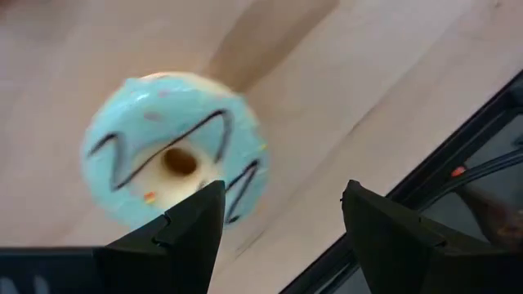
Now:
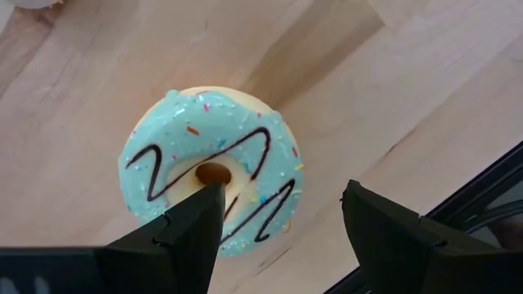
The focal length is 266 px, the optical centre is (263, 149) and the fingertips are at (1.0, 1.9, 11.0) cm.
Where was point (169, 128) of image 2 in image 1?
[128, 116]
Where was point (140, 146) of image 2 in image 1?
[99, 136]
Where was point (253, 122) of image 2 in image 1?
[212, 105]
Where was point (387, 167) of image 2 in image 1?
[352, 144]
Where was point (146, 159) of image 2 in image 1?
[107, 149]
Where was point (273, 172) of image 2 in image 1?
[236, 154]
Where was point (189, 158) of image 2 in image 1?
[151, 145]
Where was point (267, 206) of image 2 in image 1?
[233, 187]
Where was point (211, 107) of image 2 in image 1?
[169, 93]
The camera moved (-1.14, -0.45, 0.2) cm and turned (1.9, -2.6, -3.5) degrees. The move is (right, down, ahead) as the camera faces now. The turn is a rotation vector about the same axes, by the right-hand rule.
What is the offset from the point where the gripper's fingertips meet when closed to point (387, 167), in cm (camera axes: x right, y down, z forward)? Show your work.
Same point in image 1: (352, 144)
Lens distortion: small
With the camera's turn undone = (352, 144) rotated by (-1.9, 2.6, 3.5) degrees = (366, 159)
Shift in x = 366 - 387 = -21 px
Pixels from centre = 366 - 263 = 103 px
Depth = (focal length · move right - pixels from centre · move ahead) / shift = (266 · (-1.14) - 103 · 0.2) / (-21) = (-303.24 - 20.6) / (-21) = -323.84 / (-21) = 15.4 cm
Right of the camera = (x - centre x) · depth / focal length = (387 - 263) · 15.4 / 266 = 7.2 cm
Down from the camera = (y - centre y) · depth / focal length = (167 - 149) · 15.4 / 266 = 1.0 cm
Offset = (right, down, depth) - fingertips = (7.2, 1.0, 15.4) - (1.0, 1.9, 11.0) = (6.2, -0.9, 4.4) cm
Would closing now pinch that exact spot? no
